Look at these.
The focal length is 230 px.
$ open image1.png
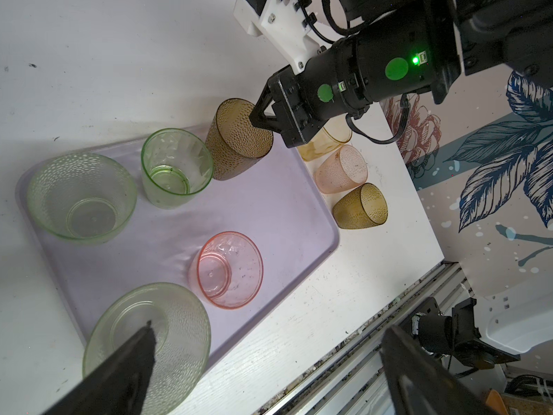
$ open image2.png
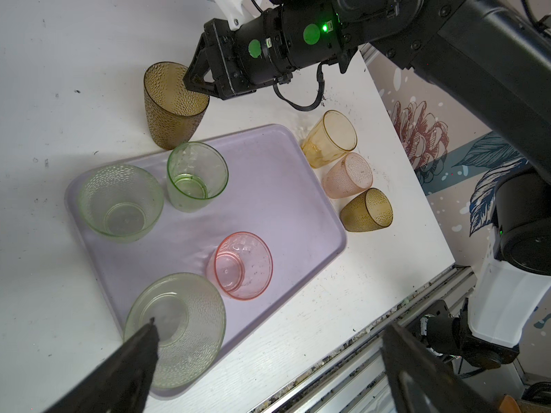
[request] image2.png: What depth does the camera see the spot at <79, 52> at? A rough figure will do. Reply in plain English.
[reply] It's about 33 cm away.
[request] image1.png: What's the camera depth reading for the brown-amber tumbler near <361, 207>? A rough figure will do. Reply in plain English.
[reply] The brown-amber tumbler near <361, 207> sits about 40 cm away.
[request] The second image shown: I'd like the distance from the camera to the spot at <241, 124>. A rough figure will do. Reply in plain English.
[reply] I'd estimate 44 cm.
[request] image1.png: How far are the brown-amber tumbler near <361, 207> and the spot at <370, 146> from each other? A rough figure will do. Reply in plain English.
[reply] ~29 cm
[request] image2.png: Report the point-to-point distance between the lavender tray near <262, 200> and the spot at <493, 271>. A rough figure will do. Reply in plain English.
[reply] Best guess: 33 cm.
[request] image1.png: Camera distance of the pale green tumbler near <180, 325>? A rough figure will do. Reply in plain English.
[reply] Close to 18 cm.
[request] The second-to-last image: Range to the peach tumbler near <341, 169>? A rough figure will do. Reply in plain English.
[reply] It's about 40 cm away.
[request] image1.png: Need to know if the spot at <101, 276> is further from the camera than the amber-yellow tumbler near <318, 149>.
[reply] nope
